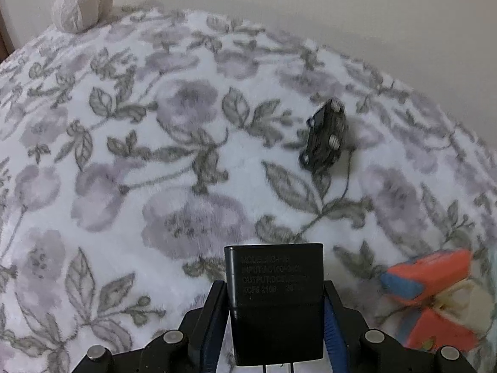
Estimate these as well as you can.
Working up from the photo's lower edge, would the black toy car be met sooner than the black plug-in charger? No.
Would tapping the black toy car from the right move it closer to the middle of the image? Yes.
For the longest reach from an image edge to the black toy car, should the arm enter from the left or right edge? Left.
A list sorted from nearest to farthest from the camera puts the black toy car before the black plug-in charger. Is that order correct or wrong? Wrong.
